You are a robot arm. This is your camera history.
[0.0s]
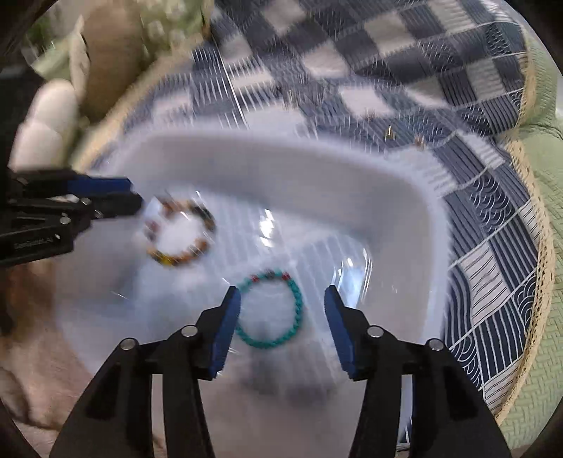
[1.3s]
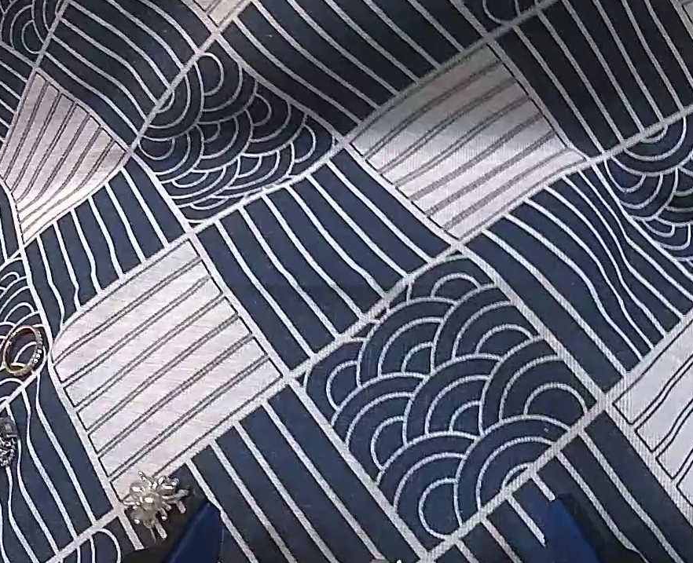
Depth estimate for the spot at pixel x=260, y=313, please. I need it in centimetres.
About 17.0 centimeters.
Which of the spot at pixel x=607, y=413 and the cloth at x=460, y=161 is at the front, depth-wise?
The spot at pixel x=607, y=413.
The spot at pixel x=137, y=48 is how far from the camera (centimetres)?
About 18.4 centimeters.
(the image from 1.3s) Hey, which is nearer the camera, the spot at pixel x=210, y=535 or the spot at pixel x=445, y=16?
The spot at pixel x=210, y=535.
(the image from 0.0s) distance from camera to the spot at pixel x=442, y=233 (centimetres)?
About 10.5 centimeters.
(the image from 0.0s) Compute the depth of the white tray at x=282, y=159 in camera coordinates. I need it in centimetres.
About 14.8 centimeters.
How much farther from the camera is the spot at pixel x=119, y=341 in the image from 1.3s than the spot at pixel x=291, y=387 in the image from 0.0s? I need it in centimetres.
3.3 centimeters.
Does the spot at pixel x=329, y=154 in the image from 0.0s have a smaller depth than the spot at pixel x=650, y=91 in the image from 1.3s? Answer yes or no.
Yes.
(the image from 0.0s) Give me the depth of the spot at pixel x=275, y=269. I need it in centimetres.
About 17.4 centimeters.
